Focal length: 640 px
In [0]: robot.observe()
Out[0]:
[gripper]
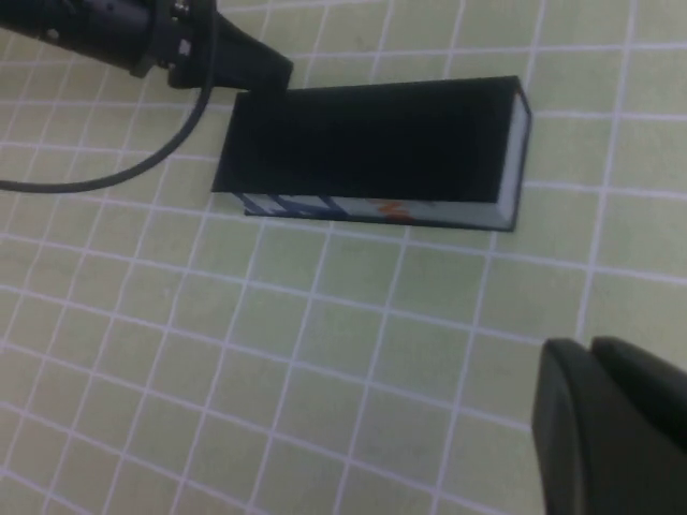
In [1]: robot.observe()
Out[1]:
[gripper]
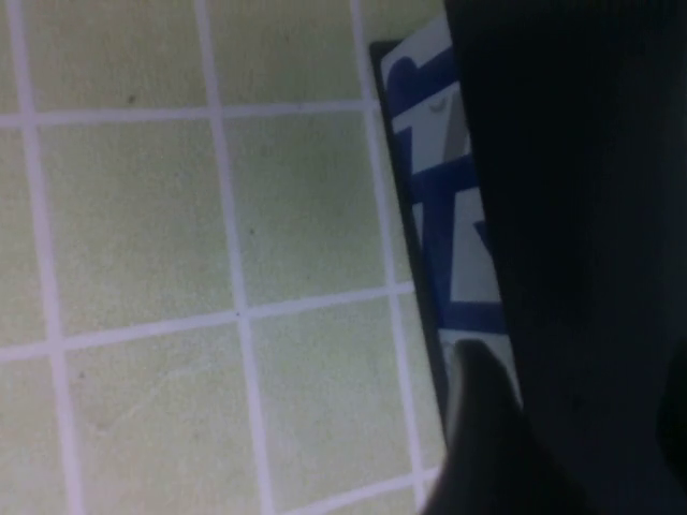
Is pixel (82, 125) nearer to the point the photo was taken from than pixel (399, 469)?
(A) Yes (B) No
(A) Yes

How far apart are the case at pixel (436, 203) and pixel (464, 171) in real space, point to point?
1.4 cm

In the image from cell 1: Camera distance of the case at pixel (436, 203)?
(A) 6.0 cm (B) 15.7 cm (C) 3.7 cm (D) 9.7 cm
(B) 15.7 cm

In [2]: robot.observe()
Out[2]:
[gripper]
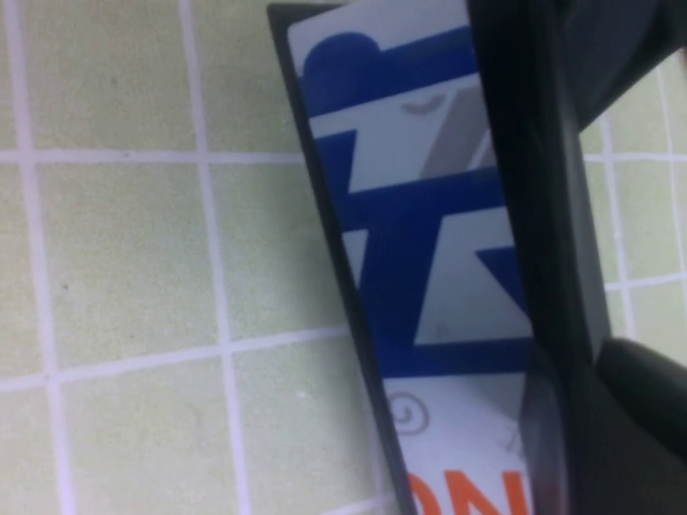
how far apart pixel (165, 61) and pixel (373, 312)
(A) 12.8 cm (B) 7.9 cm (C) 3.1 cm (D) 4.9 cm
(B) 7.9 cm

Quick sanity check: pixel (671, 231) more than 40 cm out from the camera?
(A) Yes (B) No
(B) No

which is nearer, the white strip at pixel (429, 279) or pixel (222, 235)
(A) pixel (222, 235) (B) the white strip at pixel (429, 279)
(B) the white strip at pixel (429, 279)

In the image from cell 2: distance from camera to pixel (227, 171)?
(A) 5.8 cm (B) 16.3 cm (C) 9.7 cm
(B) 16.3 cm

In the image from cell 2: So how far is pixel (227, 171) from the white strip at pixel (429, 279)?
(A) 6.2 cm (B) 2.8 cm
(A) 6.2 cm

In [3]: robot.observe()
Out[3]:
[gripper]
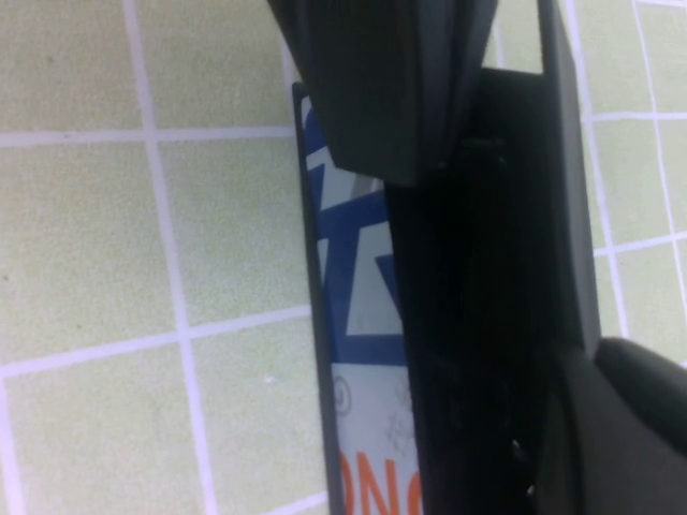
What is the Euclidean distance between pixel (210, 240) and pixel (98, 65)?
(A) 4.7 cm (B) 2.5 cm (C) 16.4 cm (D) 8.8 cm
(A) 4.7 cm

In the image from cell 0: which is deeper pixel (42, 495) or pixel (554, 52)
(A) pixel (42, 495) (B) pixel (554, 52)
(A) pixel (42, 495)

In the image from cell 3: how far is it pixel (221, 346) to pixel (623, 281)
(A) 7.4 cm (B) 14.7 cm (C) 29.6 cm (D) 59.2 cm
(B) 14.7 cm

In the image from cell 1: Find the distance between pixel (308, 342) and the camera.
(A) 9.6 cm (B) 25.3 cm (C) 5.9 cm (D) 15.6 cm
(D) 15.6 cm

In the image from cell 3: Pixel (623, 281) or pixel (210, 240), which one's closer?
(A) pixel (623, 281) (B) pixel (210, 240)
(B) pixel (210, 240)

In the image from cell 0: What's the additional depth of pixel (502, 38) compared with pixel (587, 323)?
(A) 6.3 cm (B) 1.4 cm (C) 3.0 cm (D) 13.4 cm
(A) 6.3 cm

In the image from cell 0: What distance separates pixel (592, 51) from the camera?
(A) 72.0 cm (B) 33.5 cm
(B) 33.5 cm

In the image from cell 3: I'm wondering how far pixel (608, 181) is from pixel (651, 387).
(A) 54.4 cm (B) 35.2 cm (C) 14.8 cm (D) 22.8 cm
(C) 14.8 cm

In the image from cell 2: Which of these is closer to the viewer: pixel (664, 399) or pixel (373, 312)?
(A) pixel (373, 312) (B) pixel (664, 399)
(B) pixel (664, 399)

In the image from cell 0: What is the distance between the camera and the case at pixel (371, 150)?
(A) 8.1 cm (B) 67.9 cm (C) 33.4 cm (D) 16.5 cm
(C) 33.4 cm

